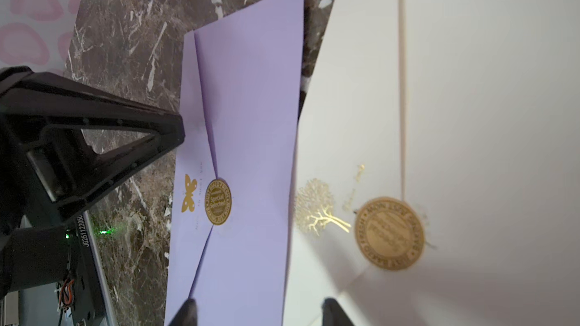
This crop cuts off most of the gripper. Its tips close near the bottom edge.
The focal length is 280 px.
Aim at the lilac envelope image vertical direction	up
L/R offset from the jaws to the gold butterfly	left by 4.8 cm
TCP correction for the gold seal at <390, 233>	right by 5.0 cm, up by 1.7 cm
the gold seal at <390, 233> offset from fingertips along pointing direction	1.9 cm
